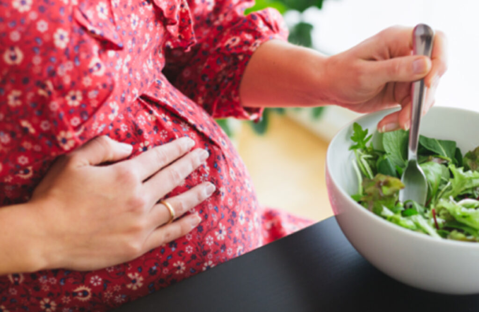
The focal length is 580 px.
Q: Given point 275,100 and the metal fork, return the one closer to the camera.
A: The metal fork.
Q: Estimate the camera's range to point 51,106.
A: 51.7cm.
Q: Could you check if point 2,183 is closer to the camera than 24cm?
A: No.
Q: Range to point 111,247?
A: 57.2cm.
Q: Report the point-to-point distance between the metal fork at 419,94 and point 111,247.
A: 33.5cm.
